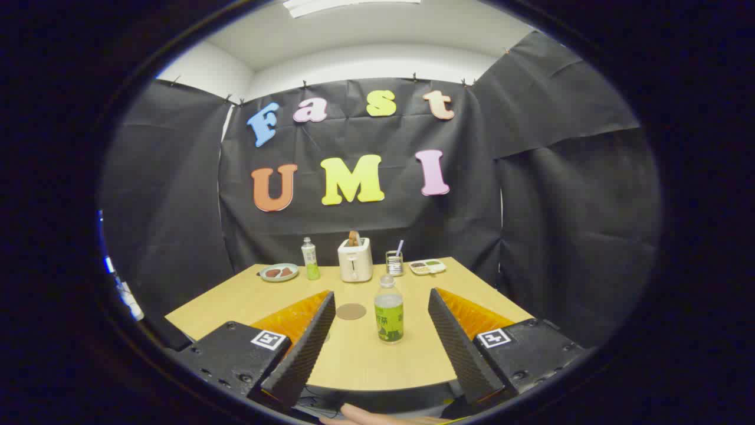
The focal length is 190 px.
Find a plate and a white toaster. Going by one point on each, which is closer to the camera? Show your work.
Plate: at (279, 266), depth ≈ 87.3 cm
White toaster: at (355, 255), depth ≈ 72.1 cm
Comparison: 72.1 < 87.3
Closer: white toaster
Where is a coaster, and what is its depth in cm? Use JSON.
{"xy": [350, 311], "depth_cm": 50.6}
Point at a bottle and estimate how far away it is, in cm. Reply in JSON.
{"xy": [389, 300], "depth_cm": 33.9}
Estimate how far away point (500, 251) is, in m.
1.031
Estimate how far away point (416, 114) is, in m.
1.023
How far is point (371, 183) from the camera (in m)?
1.016
